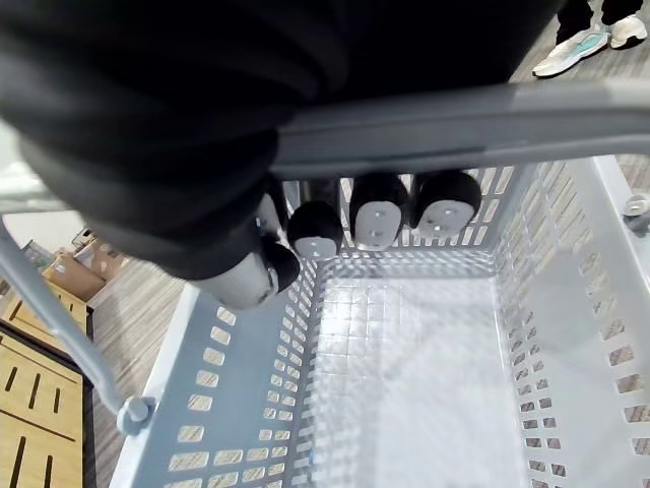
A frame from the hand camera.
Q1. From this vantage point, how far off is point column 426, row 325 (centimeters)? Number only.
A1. 32.8

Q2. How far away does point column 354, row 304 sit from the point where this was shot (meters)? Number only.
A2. 0.357

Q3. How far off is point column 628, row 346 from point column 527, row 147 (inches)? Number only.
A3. 4.3

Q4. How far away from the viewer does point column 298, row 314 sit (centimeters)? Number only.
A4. 32.2

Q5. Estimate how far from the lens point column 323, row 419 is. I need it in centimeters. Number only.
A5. 30.8

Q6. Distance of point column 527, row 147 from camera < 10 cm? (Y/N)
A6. Y

